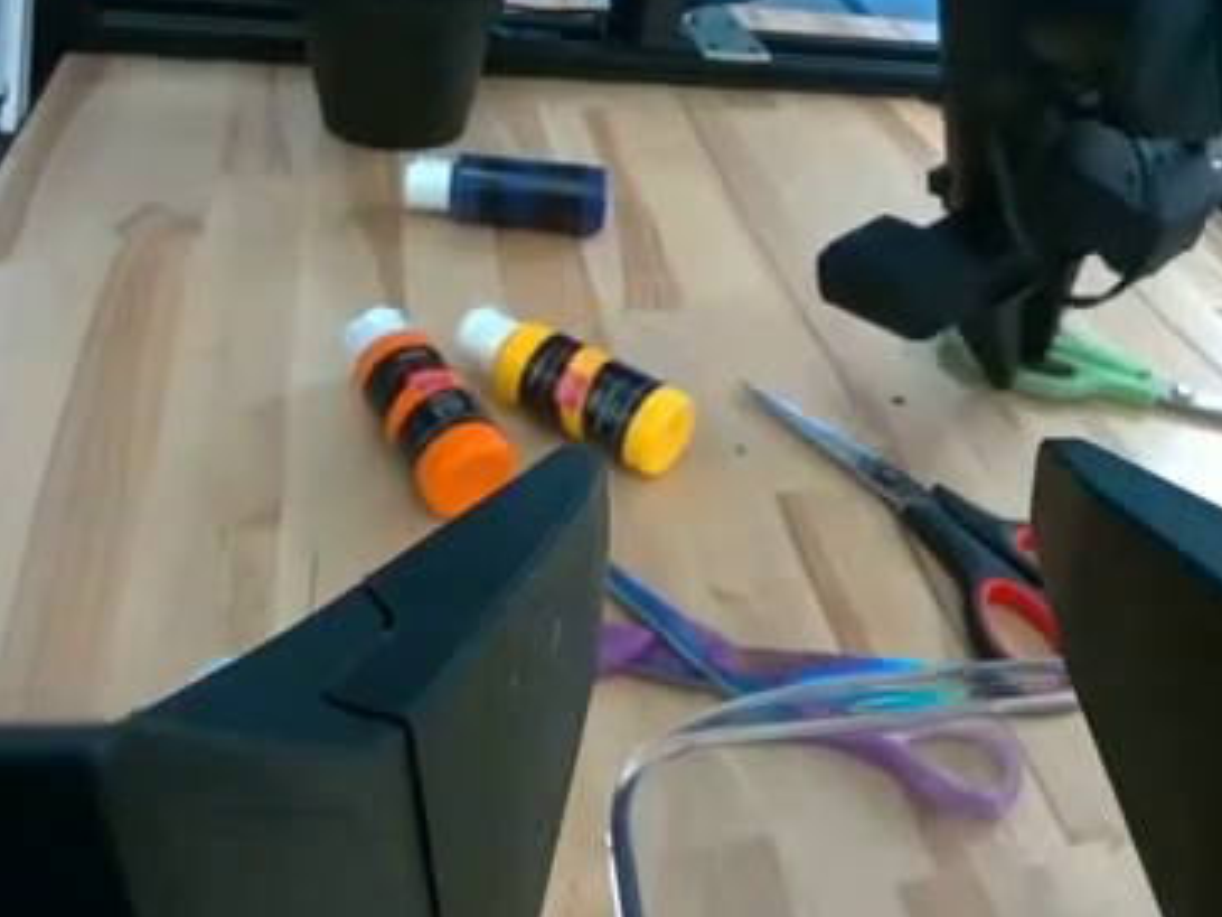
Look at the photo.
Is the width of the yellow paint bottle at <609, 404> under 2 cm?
No.
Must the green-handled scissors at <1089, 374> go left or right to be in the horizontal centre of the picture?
Left.
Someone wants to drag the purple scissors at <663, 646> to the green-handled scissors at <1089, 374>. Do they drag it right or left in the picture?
Right.
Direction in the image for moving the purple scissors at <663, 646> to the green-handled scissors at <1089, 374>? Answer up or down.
Up.
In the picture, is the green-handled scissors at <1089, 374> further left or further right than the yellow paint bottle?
Right.
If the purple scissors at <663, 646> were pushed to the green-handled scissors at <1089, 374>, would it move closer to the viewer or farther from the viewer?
Farther.
